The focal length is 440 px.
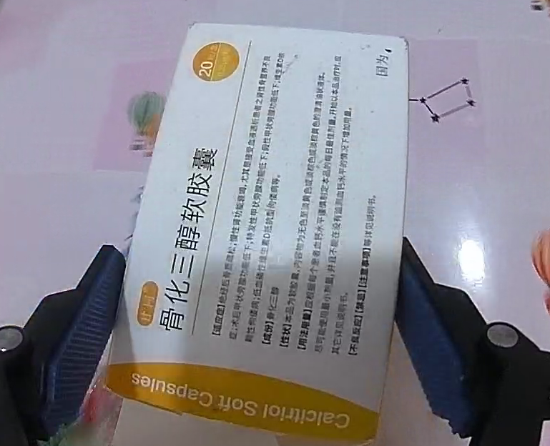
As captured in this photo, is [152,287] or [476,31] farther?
[476,31]

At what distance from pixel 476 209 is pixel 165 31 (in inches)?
10.97

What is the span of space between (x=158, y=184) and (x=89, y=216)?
9.15 inches

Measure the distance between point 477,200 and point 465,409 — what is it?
193 mm

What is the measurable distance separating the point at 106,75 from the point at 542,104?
0.34 meters

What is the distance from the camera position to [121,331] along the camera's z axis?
0.11 metres

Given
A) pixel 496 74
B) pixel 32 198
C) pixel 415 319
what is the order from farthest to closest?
1. pixel 32 198
2. pixel 496 74
3. pixel 415 319

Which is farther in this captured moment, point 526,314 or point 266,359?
point 526,314

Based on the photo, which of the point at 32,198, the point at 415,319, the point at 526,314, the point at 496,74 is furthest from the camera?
the point at 32,198

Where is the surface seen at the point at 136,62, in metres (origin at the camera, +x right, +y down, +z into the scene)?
(-0.116, -0.132, 0.340)

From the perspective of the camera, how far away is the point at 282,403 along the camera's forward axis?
103 mm

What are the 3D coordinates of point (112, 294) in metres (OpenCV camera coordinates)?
(-0.041, 0.020, 0.108)

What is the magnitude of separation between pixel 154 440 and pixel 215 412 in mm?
20

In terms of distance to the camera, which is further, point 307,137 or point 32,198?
point 32,198

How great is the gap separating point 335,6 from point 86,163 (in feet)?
0.76

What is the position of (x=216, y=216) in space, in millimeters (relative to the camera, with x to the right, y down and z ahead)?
(-15, -2, 114)

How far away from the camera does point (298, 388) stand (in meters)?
0.10

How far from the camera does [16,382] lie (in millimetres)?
68

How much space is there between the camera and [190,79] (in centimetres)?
12.5

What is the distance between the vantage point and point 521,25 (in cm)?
24.7

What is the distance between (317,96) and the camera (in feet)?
0.39

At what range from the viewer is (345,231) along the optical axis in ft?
0.36

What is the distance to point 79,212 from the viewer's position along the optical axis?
32.6 cm
